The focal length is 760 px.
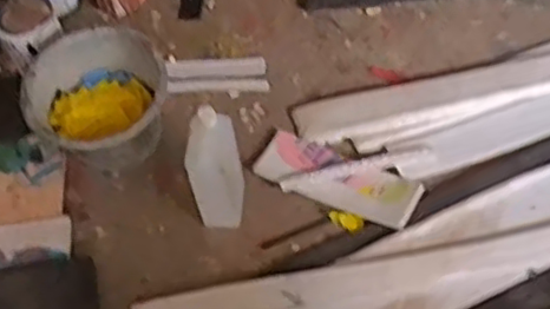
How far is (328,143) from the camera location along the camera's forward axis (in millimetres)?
1289

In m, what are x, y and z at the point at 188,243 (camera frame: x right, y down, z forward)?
(-0.139, 0.143, 1.217)

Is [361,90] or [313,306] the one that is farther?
[361,90]

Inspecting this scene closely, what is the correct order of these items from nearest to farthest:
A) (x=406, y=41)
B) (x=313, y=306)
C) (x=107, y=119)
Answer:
1. (x=313, y=306)
2. (x=107, y=119)
3. (x=406, y=41)

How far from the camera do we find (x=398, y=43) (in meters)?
1.383

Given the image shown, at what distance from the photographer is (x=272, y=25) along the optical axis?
4.680 feet

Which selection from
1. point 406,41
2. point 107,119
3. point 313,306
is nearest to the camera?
point 313,306

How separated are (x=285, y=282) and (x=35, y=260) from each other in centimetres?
40.6

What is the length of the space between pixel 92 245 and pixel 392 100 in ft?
1.844

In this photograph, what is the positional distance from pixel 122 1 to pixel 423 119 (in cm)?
59.8

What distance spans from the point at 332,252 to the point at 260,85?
348 mm

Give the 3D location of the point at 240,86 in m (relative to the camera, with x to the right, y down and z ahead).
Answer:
(-0.063, -0.123, 1.368)

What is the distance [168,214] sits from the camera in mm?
1245

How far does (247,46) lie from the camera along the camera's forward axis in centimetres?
141.3

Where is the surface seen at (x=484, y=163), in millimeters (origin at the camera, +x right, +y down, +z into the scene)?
(342, 14, 1231)

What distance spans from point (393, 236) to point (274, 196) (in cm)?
20.6

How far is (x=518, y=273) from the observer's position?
3.792 ft

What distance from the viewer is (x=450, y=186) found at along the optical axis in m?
1.221

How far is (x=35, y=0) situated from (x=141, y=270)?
511mm

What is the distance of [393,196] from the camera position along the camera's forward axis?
1219mm

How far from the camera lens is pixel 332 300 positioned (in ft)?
3.652

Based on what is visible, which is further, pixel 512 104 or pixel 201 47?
pixel 201 47

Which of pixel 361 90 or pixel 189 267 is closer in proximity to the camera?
pixel 189 267
